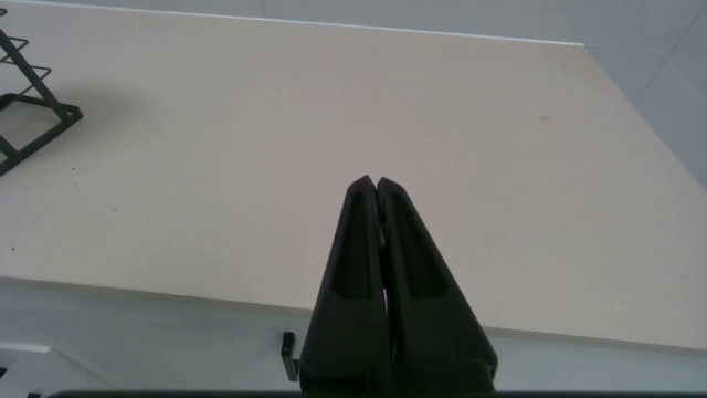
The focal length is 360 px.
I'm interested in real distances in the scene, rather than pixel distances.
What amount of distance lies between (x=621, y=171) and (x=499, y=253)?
0.215 m

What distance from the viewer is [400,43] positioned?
59.3cm

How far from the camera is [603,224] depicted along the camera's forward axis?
0.372m

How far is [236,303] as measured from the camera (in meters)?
0.302

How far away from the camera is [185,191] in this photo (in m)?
0.370

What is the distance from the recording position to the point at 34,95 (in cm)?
46.1

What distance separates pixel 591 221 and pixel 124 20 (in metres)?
0.758

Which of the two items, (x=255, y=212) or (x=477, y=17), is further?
(x=477, y=17)

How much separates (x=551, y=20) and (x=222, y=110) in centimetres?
63.6

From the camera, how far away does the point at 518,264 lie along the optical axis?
1.105 ft

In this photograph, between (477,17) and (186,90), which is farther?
(477,17)

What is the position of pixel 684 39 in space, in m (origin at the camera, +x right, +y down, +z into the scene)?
(0.651, -0.312, 0.696)

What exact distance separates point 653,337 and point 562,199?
15.0cm

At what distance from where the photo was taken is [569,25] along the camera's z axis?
68.7 centimetres

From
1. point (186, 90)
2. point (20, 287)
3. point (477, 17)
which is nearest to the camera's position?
point (20, 287)

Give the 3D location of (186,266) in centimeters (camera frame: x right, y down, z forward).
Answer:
(-14.6, 6.0, 31.8)

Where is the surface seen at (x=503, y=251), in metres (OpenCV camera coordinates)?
(0.146, 0.050, 0.344)

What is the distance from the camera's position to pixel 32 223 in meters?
0.339

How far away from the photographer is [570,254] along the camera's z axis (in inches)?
13.62

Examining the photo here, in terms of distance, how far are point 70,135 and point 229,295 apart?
29.9 cm

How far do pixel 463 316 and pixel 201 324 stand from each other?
1.063 feet

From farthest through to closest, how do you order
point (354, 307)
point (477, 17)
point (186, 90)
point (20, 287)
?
1. point (477, 17)
2. point (186, 90)
3. point (20, 287)
4. point (354, 307)

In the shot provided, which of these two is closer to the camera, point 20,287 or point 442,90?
point 20,287
